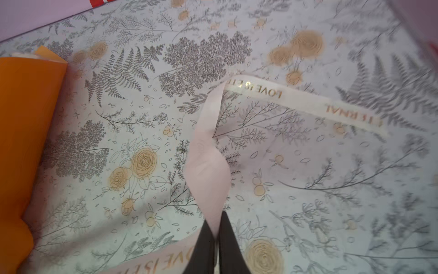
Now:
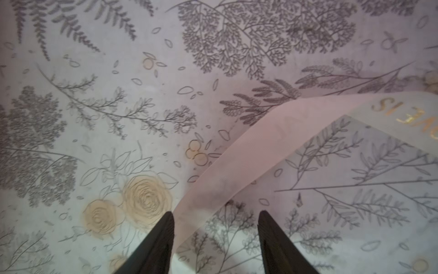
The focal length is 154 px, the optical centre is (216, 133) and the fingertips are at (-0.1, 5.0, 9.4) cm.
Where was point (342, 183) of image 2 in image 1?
[234, 128]
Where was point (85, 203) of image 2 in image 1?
[111, 172]
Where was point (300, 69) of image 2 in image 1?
[208, 88]
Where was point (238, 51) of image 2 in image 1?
[183, 87]
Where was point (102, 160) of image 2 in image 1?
[122, 146]
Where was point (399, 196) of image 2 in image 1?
[259, 128]
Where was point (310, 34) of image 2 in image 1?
[210, 75]
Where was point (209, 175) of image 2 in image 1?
[174, 140]
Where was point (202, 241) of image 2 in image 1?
[173, 176]
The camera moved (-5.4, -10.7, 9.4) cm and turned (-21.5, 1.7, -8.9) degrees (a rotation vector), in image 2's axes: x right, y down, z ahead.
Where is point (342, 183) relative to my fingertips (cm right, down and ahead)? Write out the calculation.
Match in image 1: (234, 128)
Lens distortion: small
With the camera's turn undone = (234, 128) rotated by (21.5, -1.7, 8.9) degrees = (236, 70)
Shift in y = 70 − 183 = -113 px
Pixels from centre = 70 − 133 = -63 px
Depth = (focal length × move down − pixels from centre × move ahead) / shift = (154 × (-10.7) − (-63) × 9.4) / (-113) = (-1647.8 − (-592.2)) / (-113) = -1055.6 / (-113) = 9.3 cm
Right of the camera = (x − centre x) × depth / focal length = (342 − 216) × 9.3 / 154 = 7.6 cm
Down from the camera = (y − centre y) × depth / focal length = (183 − 133) × 9.3 / 154 = 3.0 cm
Offset = (right, down, depth) − fingertips = (7.6, 3.0, 9.3) − (-0.1, 5.0, 9.4) = (7.7, -2.0, -0.1) cm
Between the fingers? no
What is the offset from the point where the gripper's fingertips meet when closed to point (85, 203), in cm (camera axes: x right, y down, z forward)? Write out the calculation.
Match in image 1: (111, 172)
Lens distortion: small
With the camera's turn undone = (111, 172) rotated by (21.5, -1.7, 8.9) degrees = (104, 96)
Shift in y = 96 − 203 = -107 px
Pixels from centre = 96 − 133 = -37 px
Depth = (focal length × move down − pixels from centre × move ahead) / shift = (154 × (-10.7) − (-37) × 9.4) / (-107) = (-1647.8 − (-347.8)) / (-107) = -1300 / (-107) = 12.1 cm
Right of the camera ≈ -10.3 cm
Down from the camera ≈ 5.2 cm
Offset = (right, down, depth) − fingertips = (-10.3, 5.2, 12.1) − (-0.1, 5.0, 9.4) = (-10.2, 0.2, 2.7) cm
Between the fingers? no
